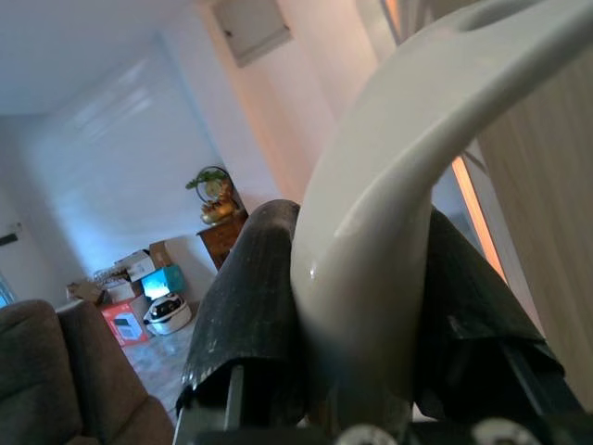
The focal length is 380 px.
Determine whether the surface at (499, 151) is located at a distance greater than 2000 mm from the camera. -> No
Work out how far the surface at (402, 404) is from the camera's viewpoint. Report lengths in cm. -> 6.6 cm
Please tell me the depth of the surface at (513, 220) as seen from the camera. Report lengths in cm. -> 68.0 cm
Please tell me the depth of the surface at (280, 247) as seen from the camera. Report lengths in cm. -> 6.6 cm
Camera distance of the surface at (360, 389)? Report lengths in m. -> 0.061 m
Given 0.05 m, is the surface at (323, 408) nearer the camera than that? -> No
